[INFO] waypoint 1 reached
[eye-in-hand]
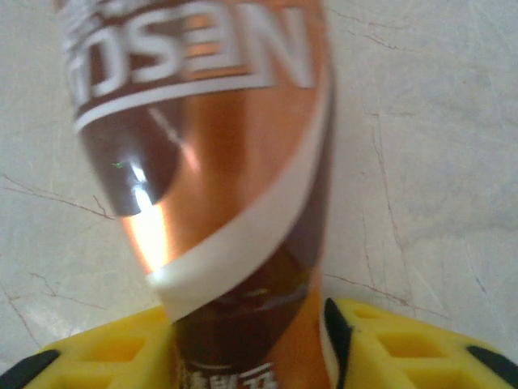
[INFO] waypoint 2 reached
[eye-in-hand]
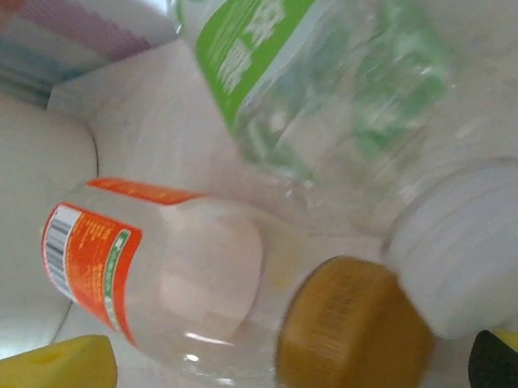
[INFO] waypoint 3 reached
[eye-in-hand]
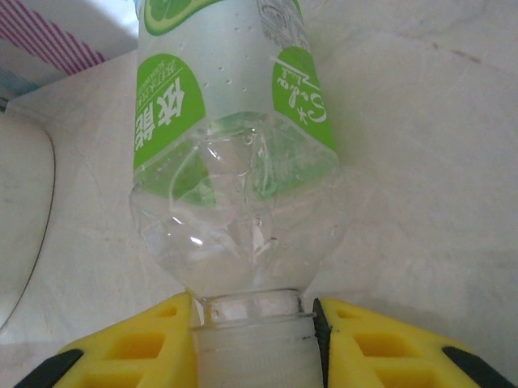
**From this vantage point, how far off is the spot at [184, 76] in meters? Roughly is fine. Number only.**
0.09

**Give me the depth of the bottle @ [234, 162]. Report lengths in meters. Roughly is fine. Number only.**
0.08

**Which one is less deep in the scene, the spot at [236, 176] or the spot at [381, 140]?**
spot at [236, 176]

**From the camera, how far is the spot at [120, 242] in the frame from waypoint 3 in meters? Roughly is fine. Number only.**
0.19

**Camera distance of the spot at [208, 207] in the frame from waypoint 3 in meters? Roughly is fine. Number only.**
0.08

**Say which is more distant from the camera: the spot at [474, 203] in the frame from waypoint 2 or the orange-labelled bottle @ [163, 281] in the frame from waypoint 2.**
orange-labelled bottle @ [163, 281] in the frame from waypoint 2

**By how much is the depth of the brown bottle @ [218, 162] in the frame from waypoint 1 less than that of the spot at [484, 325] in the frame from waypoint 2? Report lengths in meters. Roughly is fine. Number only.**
0.02

